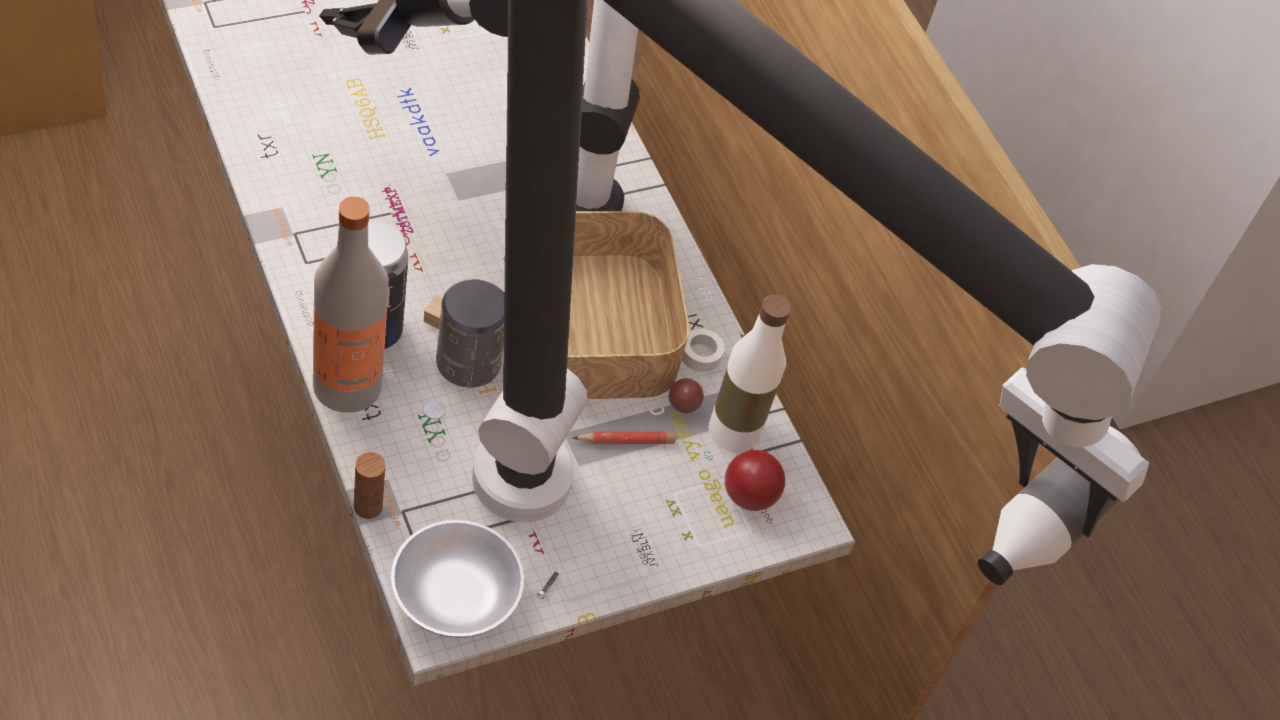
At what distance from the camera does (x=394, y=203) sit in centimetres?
223.9

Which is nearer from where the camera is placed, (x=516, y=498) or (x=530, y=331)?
(x=530, y=331)

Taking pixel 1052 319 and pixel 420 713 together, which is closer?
pixel 1052 319

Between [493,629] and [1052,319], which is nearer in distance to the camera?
[1052,319]

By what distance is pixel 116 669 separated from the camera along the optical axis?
109.06 inches

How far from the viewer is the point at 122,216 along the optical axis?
3268 mm

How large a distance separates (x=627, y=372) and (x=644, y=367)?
0.79 inches

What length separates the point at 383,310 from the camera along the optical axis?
1.944 metres

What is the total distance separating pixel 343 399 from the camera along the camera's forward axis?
6.670 ft

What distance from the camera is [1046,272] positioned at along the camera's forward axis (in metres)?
1.427

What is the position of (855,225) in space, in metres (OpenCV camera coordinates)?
(0.276, -0.172, 2.396)

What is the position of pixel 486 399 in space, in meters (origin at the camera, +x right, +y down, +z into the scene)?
(-0.172, 0.044, 2.091)

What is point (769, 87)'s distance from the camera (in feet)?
4.625

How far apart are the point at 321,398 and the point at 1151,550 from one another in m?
1.680

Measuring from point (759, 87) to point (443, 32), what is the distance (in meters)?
1.089

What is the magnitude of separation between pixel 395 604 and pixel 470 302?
1.108 feet

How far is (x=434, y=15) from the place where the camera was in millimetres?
1966
